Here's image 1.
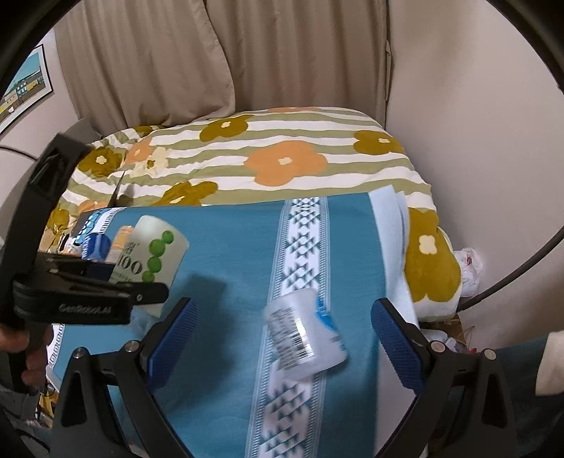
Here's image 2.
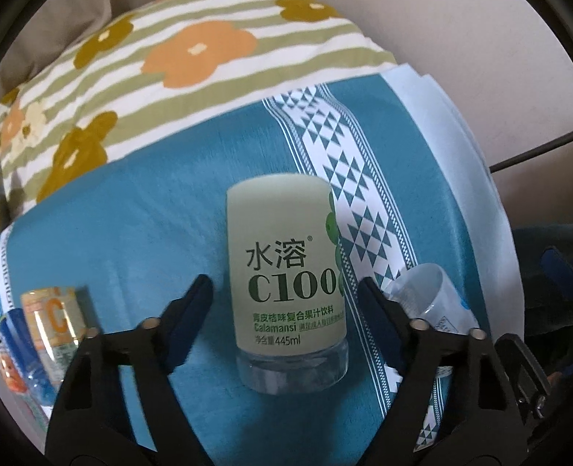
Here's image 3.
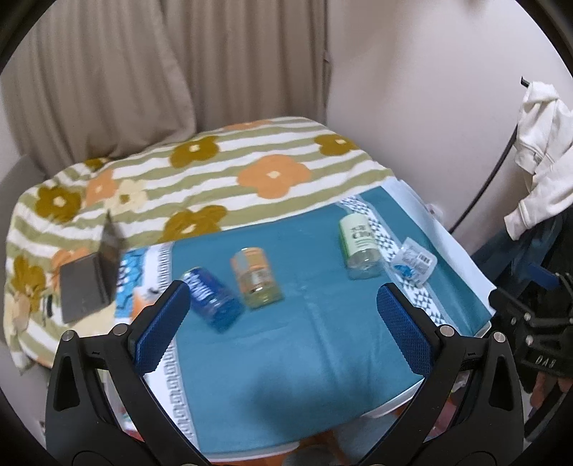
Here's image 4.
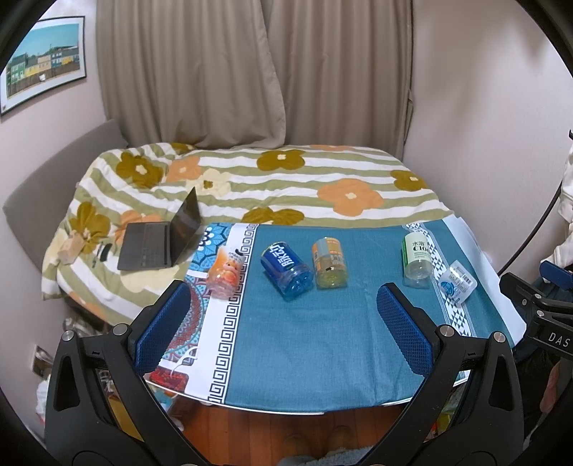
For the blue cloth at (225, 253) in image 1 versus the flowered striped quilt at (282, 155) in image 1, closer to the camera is the blue cloth.
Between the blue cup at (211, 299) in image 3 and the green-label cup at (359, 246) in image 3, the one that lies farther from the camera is the green-label cup.
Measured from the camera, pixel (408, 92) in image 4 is 45.3 inches away.
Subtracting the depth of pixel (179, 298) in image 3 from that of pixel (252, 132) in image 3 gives 40.5 inches.
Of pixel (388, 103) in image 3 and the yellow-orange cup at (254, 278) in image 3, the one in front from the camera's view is the yellow-orange cup at (254, 278) in image 3.
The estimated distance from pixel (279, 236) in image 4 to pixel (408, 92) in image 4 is 55.5 inches.
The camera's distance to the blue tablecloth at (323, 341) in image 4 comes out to 12.5 inches.
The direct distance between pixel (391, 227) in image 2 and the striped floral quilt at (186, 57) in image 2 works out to 22.3 inches.
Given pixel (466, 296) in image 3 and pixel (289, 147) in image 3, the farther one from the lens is pixel (289, 147) in image 3.
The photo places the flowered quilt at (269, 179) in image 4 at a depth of 41.9 inches.
